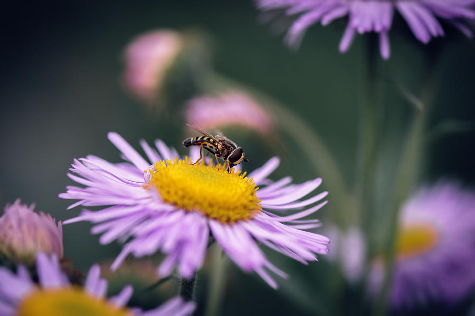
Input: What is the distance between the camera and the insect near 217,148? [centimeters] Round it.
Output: 11cm.
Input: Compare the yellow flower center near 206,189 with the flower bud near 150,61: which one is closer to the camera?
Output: The yellow flower center.
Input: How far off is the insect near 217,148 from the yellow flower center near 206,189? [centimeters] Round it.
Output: 2cm.
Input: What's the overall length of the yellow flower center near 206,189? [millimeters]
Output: 14mm.
